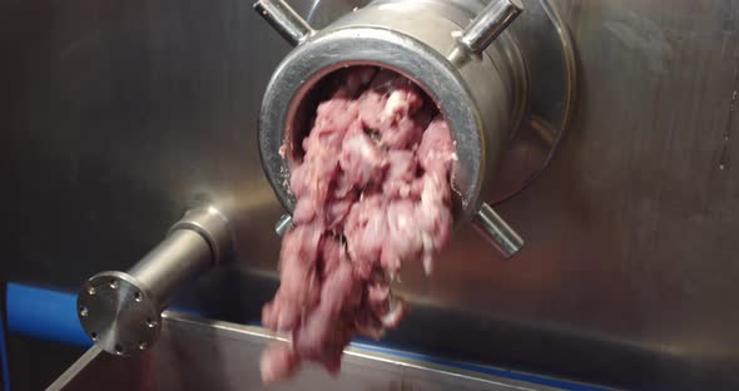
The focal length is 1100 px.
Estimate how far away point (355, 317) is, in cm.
101.4
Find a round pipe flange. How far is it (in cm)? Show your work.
Position in the image: (118, 313)
Edge pixels: (88, 280), (149, 345)
Apparent size = sqrt((149 - 88)^2 + (345 - 280)^2) = 89 px
Actual size: about 9.8 cm
Distance from the camera = focal length * actual size / apparent size = 1100 * 9.8 / 89 = 121.1 cm
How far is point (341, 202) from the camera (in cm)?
99.2
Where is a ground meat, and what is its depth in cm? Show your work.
Position in the image: (358, 217)
Edge pixels: (286, 377), (406, 79)
Apparent size = sqrt((406 - 286)^2 + (377 - 79)^2) = 321 px
Actual size: about 28.8 cm
Distance from the camera = focal length * actual size / apparent size = 1100 * 28.8 / 321 = 98.7 cm
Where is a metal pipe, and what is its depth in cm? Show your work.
Position in the image: (150, 283)
Edge pixels: (90, 337), (224, 217)
Apparent size = sqrt((224 - 90)^2 + (337 - 217)^2) = 180 px
Actual size: about 19.9 cm
Distance from the camera = focal length * actual size / apparent size = 1100 * 19.9 / 180 = 121.6 cm
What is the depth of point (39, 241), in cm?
142.2
